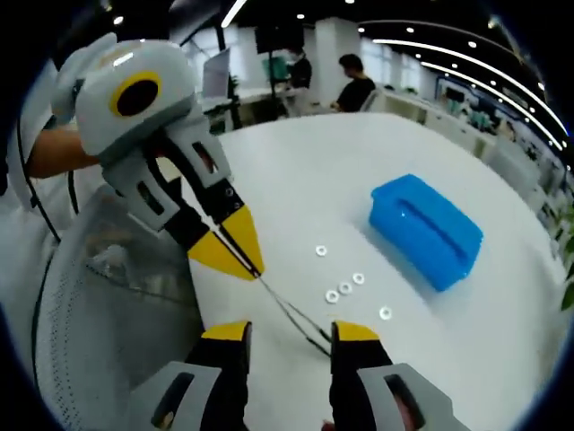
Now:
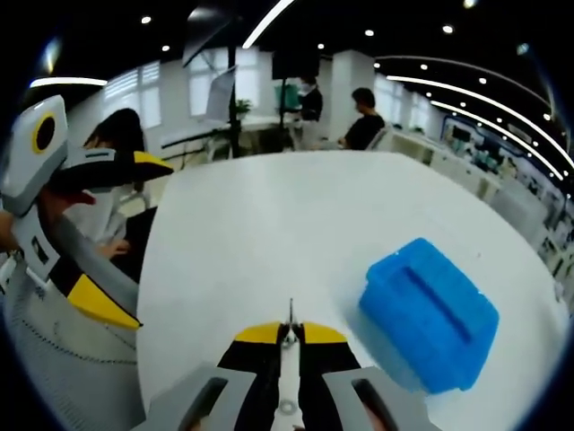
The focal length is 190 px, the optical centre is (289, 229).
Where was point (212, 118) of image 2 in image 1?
[210, 96]
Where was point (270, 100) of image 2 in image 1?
[258, 73]
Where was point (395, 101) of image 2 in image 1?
[383, 63]
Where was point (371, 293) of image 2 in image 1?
[377, 211]
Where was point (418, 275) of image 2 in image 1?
[412, 203]
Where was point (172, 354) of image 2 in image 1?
[227, 280]
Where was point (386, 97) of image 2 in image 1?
[374, 60]
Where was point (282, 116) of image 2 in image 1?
[273, 86]
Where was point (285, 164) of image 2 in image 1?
[287, 129]
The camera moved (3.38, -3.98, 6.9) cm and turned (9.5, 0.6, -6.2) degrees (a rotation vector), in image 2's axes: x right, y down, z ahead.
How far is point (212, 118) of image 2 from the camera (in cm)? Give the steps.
Match in image 1: (210, 96)
Lens distortion: too large to triangulate
Depth ≈ 68.3 cm
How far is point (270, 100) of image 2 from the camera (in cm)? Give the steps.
Match in image 1: (258, 73)
Lens distortion: too large to triangulate
Depth ≈ 335.4 cm
